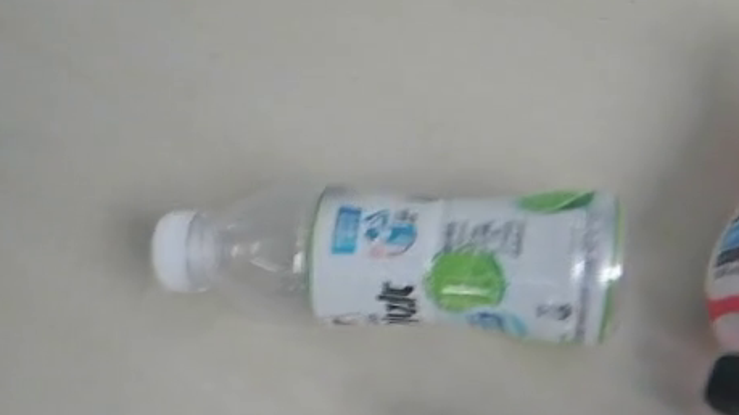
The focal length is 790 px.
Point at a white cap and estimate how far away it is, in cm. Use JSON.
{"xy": [171, 230], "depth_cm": 39.9}
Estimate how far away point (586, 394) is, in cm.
38.7
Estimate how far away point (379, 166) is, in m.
0.46
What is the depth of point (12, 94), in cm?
52.8
